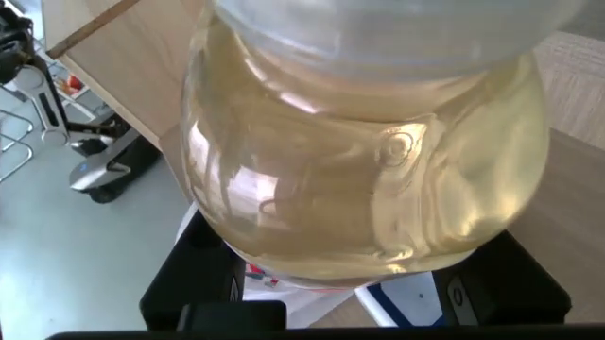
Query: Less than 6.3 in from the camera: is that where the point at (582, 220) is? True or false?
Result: false
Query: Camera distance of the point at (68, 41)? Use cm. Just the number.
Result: 53.1
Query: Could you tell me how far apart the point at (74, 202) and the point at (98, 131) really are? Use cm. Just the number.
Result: 52.3
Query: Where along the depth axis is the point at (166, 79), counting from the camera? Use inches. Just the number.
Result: 25.9
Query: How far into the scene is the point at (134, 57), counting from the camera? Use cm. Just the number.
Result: 60.3
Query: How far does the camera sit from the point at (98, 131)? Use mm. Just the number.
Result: 1792
